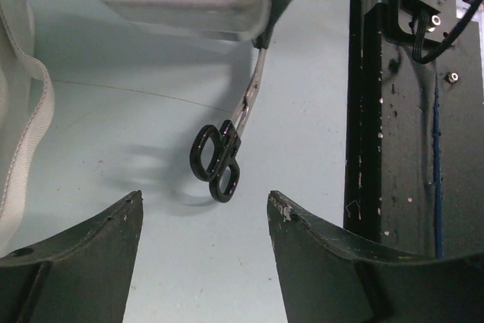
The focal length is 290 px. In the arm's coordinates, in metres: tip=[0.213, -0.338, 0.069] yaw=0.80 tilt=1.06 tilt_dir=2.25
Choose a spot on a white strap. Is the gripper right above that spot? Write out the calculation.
White strap: at (8, 221)
Spot straight below the gripper: (187, 202)
Gap right in the image ≈ -0.095 m
Gap up in the image ≈ -0.010 m
Image right, in the arm's axes = (cos(yaw), sin(yaw)) = (cos(0.80), sin(0.80)) = (0.697, 0.717)
Image up, in the arm's axes = (-sin(yaw), cos(yaw)) = (-0.717, 0.697)
Move = gap right * image right + gap up * image up = -0.095 * (0.697, 0.717) + (-0.010) * (-0.717, 0.697) = (-0.059, -0.075) m
Goal = tip + move = (0.213, -0.338) + (-0.059, -0.075) = (0.154, -0.413) m
Length of the move = sqrt((-0.059)^2 + (-0.075)^2) = 0.095 m
Lined up (within 0.02 m)? 0.095 >= 0.02, so no
